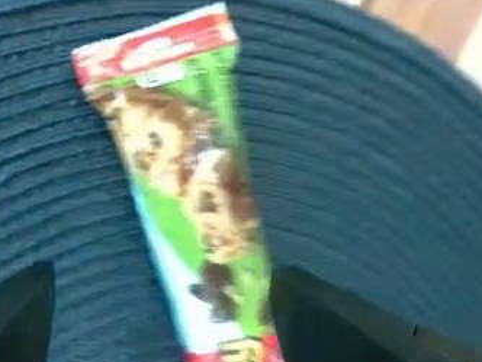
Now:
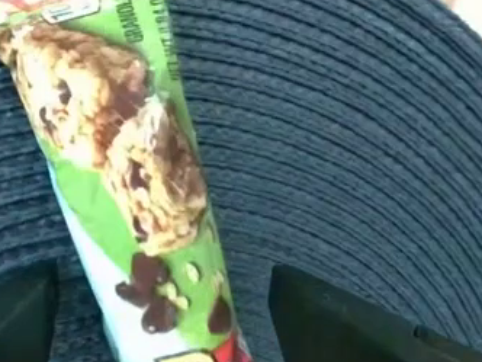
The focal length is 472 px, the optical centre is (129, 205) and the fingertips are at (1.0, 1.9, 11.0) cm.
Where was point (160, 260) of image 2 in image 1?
[225, 267]
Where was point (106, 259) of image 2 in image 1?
[183, 265]
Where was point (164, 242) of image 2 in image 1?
[228, 253]
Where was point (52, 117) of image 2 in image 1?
[145, 158]
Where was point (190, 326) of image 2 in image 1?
[244, 318]
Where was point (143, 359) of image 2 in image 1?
[207, 343]
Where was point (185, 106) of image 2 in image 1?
[245, 149]
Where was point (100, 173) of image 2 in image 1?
[181, 201]
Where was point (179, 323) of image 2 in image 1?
[236, 316]
